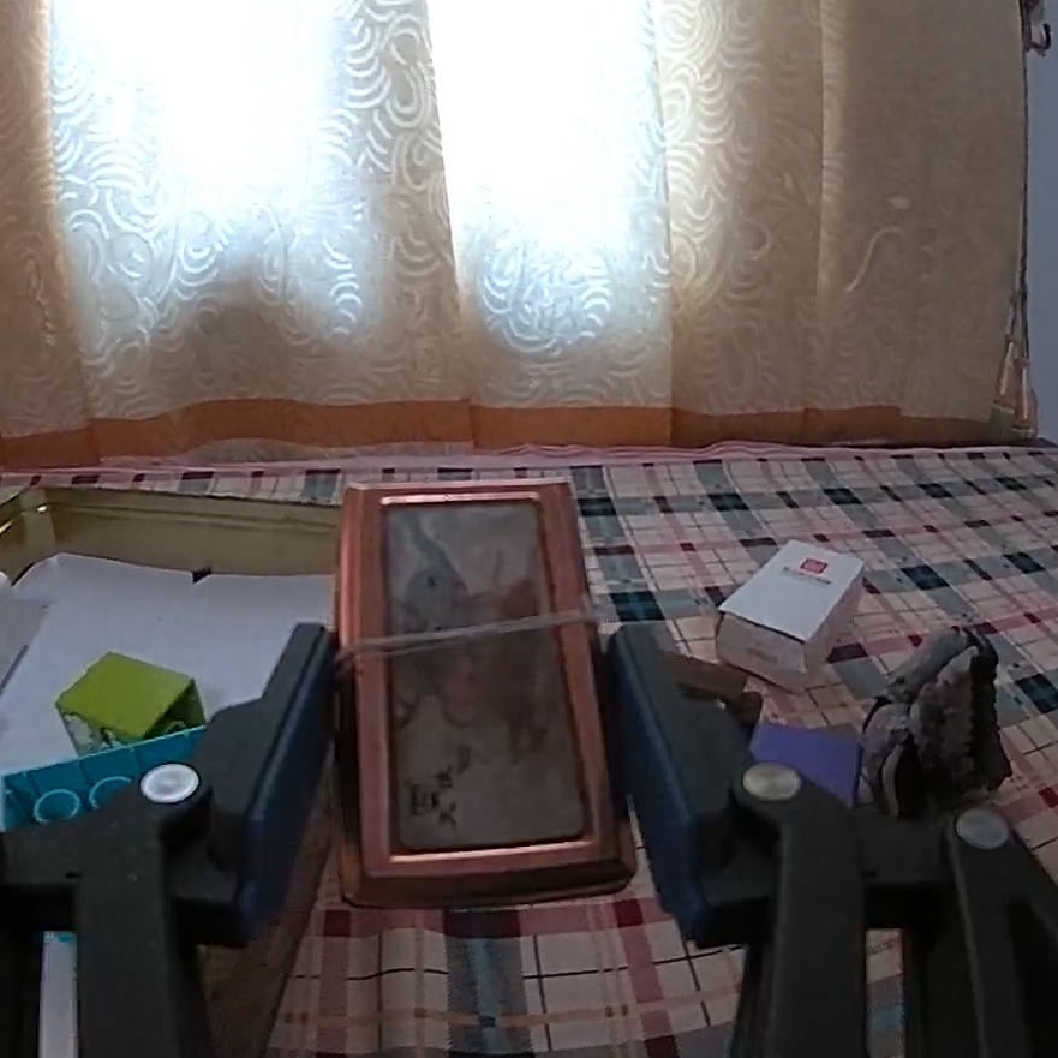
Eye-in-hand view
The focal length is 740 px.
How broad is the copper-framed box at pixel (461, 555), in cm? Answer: 4.0 centimetres
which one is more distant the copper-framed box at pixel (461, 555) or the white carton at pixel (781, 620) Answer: the white carton
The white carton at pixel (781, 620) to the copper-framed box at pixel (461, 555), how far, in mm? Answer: 194 millimetres
